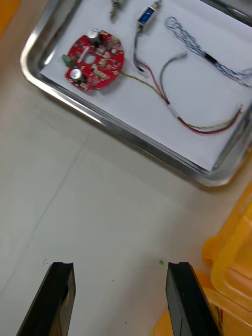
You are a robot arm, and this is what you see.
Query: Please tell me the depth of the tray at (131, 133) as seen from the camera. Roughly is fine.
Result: 12 inches
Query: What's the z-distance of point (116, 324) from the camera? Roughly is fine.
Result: 12 inches
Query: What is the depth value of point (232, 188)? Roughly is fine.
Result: 12 inches
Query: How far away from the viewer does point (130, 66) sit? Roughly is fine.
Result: 12 inches
